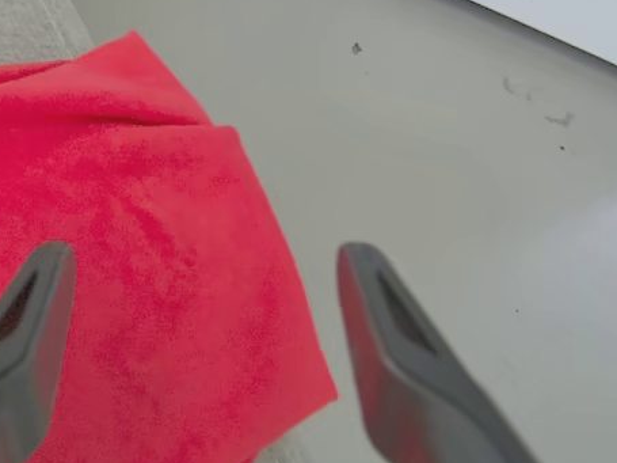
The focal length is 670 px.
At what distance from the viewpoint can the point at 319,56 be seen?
66.6cm

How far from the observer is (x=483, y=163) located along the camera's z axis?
693mm

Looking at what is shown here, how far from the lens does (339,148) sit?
0.627 m

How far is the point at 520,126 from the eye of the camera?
2.418ft

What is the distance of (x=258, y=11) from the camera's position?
0.663 m

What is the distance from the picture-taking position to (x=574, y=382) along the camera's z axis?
24.61 inches

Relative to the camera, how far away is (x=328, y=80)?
0.657 meters

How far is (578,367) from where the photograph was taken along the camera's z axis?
0.635m

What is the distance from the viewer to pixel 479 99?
72.9cm
